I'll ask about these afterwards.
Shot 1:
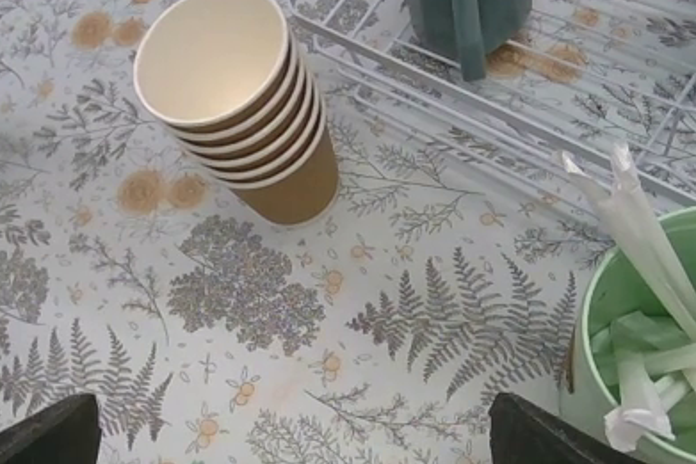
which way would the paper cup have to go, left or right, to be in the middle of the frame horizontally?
right

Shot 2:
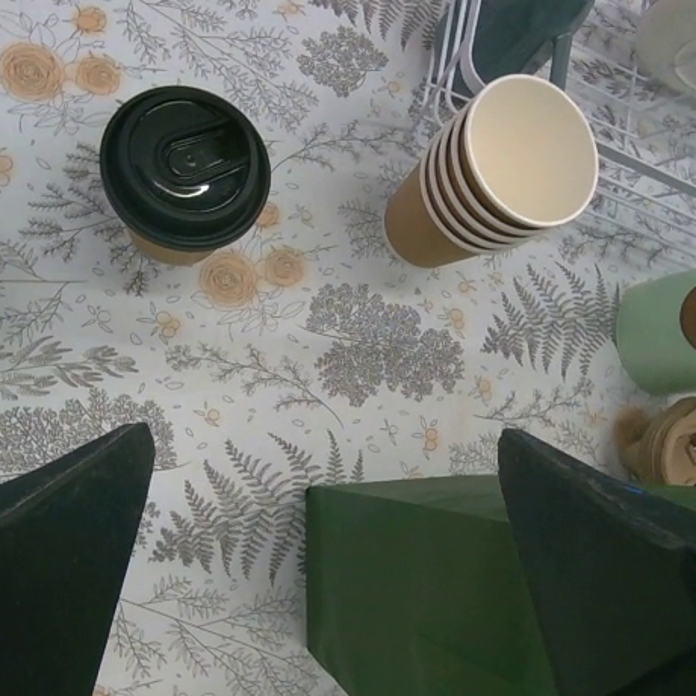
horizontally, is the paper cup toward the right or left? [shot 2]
right

